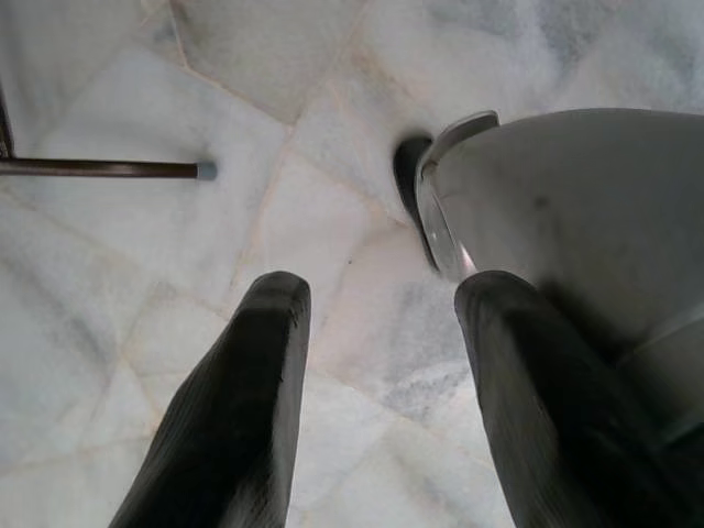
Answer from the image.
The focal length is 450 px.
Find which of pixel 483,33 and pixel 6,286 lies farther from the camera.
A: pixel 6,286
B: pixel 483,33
A: pixel 6,286

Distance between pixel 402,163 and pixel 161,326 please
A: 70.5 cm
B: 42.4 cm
B: 42.4 cm

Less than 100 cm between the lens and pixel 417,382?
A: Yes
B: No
A: Yes

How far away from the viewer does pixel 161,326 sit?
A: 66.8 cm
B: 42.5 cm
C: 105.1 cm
A: 66.8 cm

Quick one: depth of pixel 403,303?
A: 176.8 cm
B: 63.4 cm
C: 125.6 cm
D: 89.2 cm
B: 63.4 cm

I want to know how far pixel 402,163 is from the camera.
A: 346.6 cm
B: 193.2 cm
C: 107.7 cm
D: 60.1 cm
D: 60.1 cm

